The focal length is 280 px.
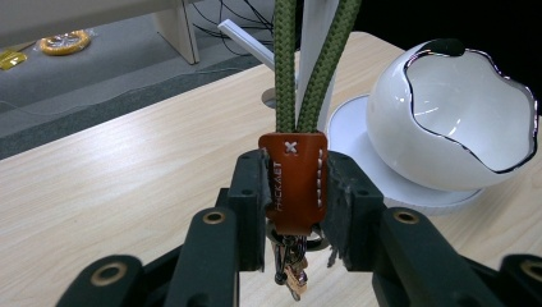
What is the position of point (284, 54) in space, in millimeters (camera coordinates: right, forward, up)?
(5, 96, 34)

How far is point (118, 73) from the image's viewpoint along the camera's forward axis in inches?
61.98

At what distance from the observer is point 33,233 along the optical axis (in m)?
0.243

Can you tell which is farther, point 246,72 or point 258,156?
point 246,72

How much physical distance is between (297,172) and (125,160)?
26.5 cm

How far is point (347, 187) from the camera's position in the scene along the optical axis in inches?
3.14

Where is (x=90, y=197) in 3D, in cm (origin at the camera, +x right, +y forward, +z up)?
(-17.6, 26.8, -4.3)

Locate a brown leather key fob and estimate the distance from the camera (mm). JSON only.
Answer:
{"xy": [293, 183], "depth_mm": 95}

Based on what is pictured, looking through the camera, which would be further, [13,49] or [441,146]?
[13,49]

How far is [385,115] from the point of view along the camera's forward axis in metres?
0.230

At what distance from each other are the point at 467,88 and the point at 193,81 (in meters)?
1.447

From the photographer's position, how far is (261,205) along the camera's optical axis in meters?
0.078

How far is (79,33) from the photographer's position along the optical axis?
5.895 feet

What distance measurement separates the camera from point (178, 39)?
64.11 inches

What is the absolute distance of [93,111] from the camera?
136.0cm

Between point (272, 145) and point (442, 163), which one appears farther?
point (442, 163)

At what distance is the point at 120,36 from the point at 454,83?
212.8 centimetres

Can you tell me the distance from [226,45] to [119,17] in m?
0.663
